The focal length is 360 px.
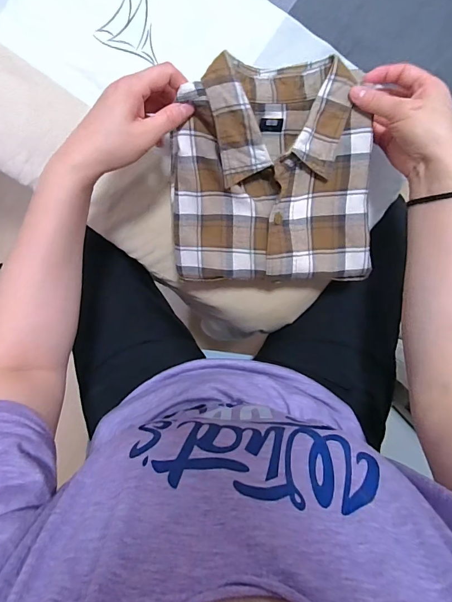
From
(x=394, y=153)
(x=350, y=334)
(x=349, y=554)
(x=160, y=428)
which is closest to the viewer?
(x=349, y=554)

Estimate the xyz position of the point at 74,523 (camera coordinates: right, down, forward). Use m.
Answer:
(-0.090, 0.130, 0.222)

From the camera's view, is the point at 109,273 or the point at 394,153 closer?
the point at 394,153

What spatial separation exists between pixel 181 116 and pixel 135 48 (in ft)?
0.597

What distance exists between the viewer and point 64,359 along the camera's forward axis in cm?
36.2

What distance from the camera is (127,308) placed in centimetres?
53.1

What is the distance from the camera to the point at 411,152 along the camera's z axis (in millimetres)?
363

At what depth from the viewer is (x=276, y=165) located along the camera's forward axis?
0.391 m

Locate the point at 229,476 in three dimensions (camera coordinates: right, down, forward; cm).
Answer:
(0.1, 11.3, 24.9)

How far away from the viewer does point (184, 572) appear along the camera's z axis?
20.2cm

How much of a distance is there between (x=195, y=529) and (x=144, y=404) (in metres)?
0.254

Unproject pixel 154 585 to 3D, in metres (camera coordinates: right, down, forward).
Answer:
(-0.037, 0.141, 0.194)

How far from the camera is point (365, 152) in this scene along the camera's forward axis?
393 mm

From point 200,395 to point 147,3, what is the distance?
0.493 m

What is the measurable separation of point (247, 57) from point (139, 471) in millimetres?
463

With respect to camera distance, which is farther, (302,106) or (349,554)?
(302,106)

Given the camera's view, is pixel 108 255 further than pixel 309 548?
Yes

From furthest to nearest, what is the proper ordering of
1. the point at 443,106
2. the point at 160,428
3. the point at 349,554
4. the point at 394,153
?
the point at 394,153, the point at 443,106, the point at 160,428, the point at 349,554

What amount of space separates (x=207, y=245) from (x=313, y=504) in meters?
0.278

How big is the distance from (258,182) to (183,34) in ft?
0.731

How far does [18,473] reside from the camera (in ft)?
0.797

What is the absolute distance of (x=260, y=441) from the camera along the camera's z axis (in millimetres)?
281

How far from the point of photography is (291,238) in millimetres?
420
